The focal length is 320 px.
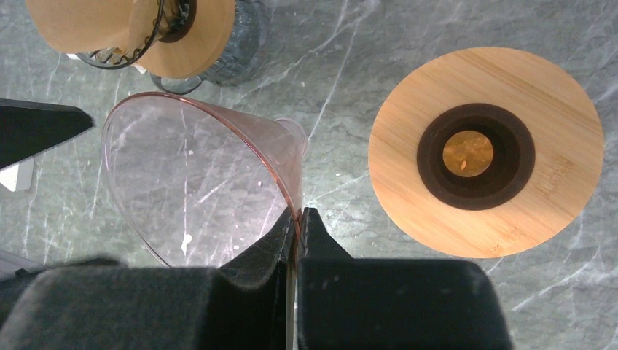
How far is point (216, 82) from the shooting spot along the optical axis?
370 mm

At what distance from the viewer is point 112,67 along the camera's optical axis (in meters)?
0.22

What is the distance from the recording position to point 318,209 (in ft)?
1.22

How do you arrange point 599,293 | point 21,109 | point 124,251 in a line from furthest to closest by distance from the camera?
1. point 124,251
2. point 599,293
3. point 21,109

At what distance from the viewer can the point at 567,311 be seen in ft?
0.99

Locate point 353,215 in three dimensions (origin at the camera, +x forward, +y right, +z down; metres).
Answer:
(0.359, 0.043, 0.047)

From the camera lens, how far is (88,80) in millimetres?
464

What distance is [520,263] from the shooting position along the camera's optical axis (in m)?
0.31

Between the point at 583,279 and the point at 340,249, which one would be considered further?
the point at 583,279

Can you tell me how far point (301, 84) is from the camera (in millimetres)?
354

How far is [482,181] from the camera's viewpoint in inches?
7.53

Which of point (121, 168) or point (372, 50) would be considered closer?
point (121, 168)

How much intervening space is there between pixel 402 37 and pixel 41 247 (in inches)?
27.54

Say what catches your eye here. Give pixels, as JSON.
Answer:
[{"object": "dripper", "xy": [197, 175]}]

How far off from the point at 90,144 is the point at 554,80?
571mm

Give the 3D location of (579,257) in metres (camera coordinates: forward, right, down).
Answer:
(0.290, 0.246, 0.078)

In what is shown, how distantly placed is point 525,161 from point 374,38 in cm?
20.6

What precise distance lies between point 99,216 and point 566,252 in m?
0.62
